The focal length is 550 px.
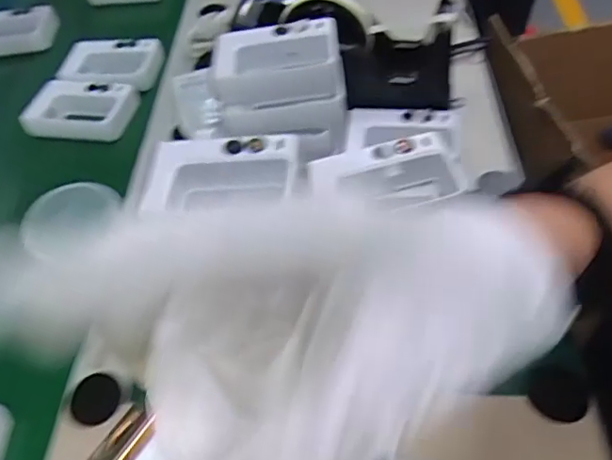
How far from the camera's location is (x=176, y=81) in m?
0.586

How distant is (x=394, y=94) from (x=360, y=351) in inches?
16.06

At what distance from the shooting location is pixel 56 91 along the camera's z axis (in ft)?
1.846

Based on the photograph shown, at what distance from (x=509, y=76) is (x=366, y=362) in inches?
22.34

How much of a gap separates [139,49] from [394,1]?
1.338 ft

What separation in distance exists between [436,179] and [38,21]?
0.550 m

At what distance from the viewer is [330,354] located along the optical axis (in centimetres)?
12.0

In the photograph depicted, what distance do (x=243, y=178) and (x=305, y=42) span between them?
13.8cm

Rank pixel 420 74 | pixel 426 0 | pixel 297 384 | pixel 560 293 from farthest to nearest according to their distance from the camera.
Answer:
pixel 426 0 > pixel 420 74 > pixel 560 293 > pixel 297 384

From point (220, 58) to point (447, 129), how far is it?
20.0 cm

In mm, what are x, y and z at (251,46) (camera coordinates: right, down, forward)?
(-43, -145, 436)

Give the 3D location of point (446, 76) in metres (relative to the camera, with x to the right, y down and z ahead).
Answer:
(0.140, -0.152, 0.547)

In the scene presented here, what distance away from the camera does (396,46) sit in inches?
20.43

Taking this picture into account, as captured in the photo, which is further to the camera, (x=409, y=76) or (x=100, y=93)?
(x=100, y=93)

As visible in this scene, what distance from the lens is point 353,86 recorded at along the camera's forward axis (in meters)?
0.481

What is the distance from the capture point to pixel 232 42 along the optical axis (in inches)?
17.48

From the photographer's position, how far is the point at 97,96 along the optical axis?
558 millimetres

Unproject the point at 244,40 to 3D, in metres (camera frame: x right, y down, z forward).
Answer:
(-0.049, -0.152, 0.440)

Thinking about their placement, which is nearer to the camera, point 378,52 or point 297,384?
point 297,384

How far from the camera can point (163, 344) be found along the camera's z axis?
0.405ft

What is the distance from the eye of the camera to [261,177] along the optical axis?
36.2cm

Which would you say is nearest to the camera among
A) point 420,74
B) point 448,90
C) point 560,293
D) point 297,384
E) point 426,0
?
point 297,384

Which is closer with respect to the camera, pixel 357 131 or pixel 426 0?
pixel 357 131
